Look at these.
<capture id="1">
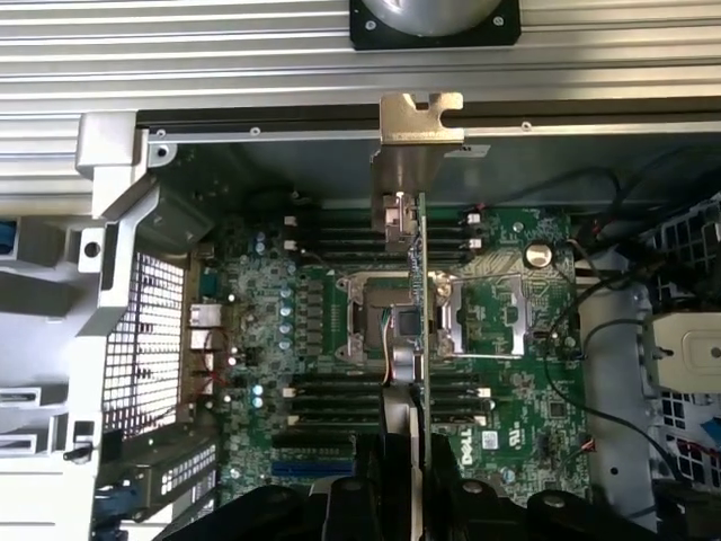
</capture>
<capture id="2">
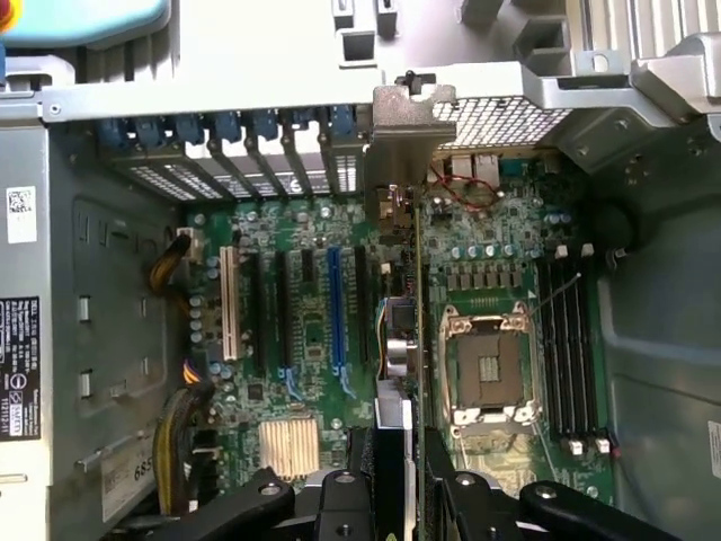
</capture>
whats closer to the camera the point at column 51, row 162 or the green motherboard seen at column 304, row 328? the point at column 51, row 162
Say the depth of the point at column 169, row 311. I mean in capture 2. 32.8 cm
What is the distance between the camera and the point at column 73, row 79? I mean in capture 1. 43.0 cm
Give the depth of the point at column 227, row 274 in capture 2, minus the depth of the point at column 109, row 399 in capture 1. 12.1 cm
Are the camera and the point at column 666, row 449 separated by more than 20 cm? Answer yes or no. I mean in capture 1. yes
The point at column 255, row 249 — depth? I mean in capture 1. 37.3 cm
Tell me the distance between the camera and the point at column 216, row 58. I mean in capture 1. 42.7 cm
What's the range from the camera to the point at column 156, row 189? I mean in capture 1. 24.0 cm
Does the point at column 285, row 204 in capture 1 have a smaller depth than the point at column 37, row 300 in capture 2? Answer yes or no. no
